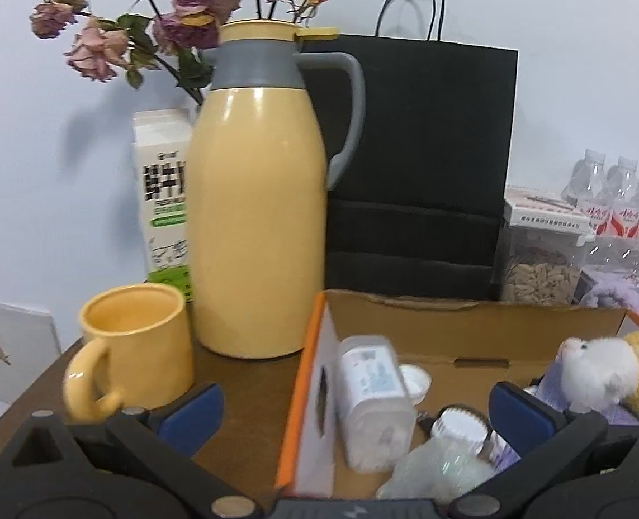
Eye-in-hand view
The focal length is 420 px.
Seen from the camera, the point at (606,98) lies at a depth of 486 mm.
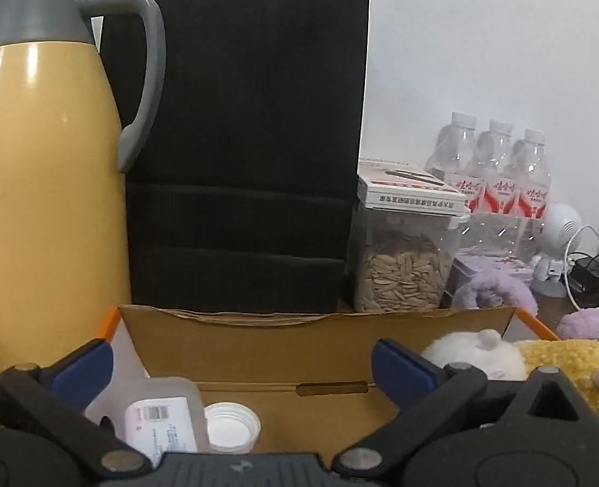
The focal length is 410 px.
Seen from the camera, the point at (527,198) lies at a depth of 497 mm.
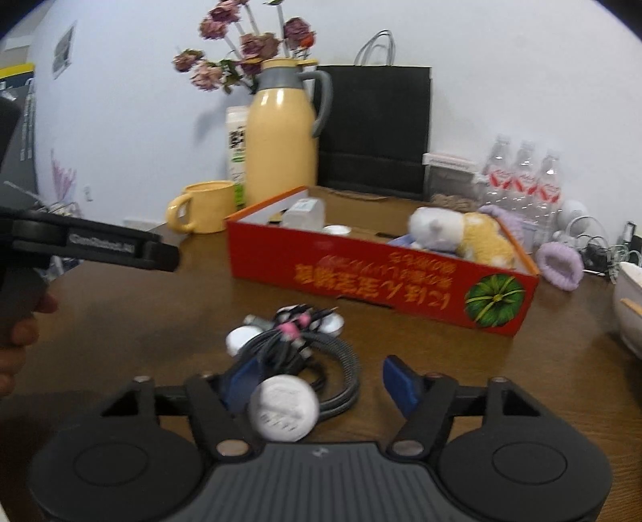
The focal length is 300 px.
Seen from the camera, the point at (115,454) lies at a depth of 44 mm.
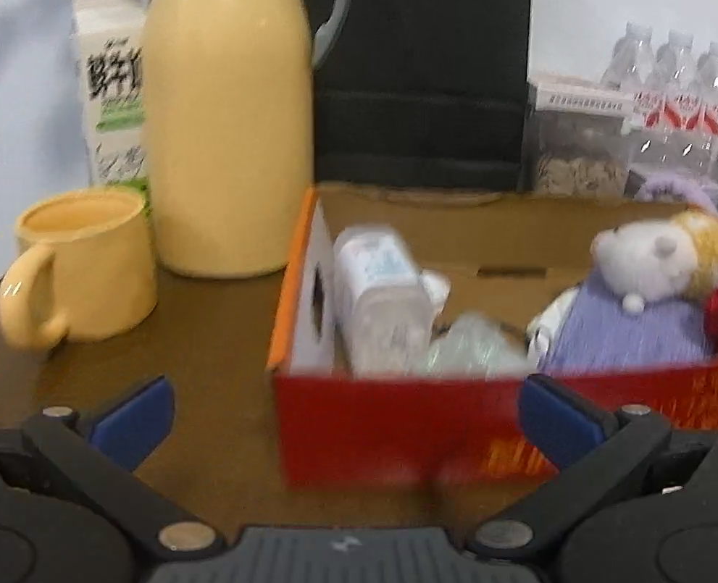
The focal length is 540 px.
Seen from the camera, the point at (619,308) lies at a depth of 314 mm.
